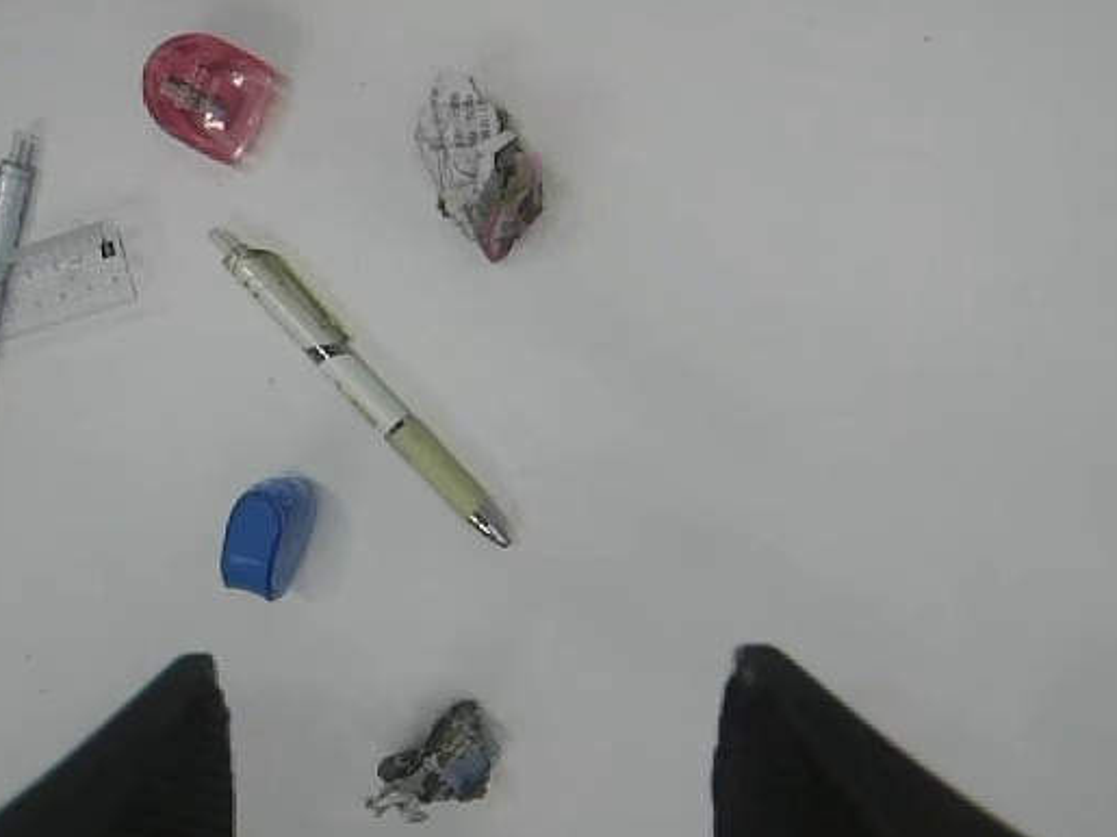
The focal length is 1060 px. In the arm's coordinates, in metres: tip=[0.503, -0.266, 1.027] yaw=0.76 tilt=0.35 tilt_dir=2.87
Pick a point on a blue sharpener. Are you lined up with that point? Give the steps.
Blue sharpener: pixel (272, 519)
Spot straight below the gripper: (585, 446)
Gap right in the image ≈ -0.097 m
Gap up in the image ≈ -0.021 m
Image right, in the arm's axes = (cos(yaw), sin(yaw)) = (cos(0.76), sin(0.76)) = (0.725, 0.689)
Image up, in the arm's axes = (-sin(yaw), cos(yaw)) = (-0.689, 0.725)
Move = gap right × image right + gap up × image up = -0.097 × (0.725, 0.689) + (-0.021) × (-0.689, 0.725) = (-0.056, -0.082) m
New position = tip + move = (0.503, -0.266) + (-0.056, -0.082) = (0.447, -0.348) m
Length of the move = √((-0.056)² + (-0.082)²) = 0.099 m
Lined up (within 0.02 m)? 0.099 ≥ 0.02, so no
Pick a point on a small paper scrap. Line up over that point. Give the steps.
Small paper scrap: pixel (484, 174)
Spot straight below the gripper: (585, 446)
Gap right in the image ≈ -0.034 m
Gap up in the image ≈ 0.089 m
Image right, in the arm's axes = (cos(yaw), sin(yaw)) = (cos(0.76), sin(0.76)) = (0.725, 0.689)
Image up, in the arm's axes = (-sin(yaw), cos(yaw)) = (-0.689, 0.725)
Move = gap right × image right + gap up × image up = -0.034 × (0.725, 0.689) + 0.089 × (-0.689, 0.725) = (-0.086, 0.041) m
New position = tip + move = (0.503, -0.266) + (-0.086, 0.041) = (0.417, -0.225) m
Length of the move = √((-0.086)² + 0.041²) = 0.095 m
Already lined up (within 0.02 m)? 0.095 ≥ 0.02, so no
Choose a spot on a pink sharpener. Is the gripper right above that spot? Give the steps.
Pink sharpener: pixel (209, 92)
Spot straight below the gripper: (585, 446)
Gap right in the image ≈ -0.127 m
Gap up in the image ≈ 0.117 m
Image right, in the arm's axes = (cos(yaw), sin(yaw)) = (cos(0.76), sin(0.76)) = (0.725, 0.689)
Image up, in the arm's axes = (-sin(yaw), cos(yaw)) = (-0.689, 0.725)
Move = gap right × image right + gap up × image up = -0.127 × (0.725, 0.689) + 0.117 × (-0.689, 0.725) = (-0.173, -0.003) m
New position = tip + move = (0.503, -0.266) + (-0.173, -0.003) = (0.330, -0.269) m
Length of the move = √((-0.173)² + (-0.003)²) = 0.173 m
Lined up (within 0.02 m)? 0.173 ≥ 0.02, so no
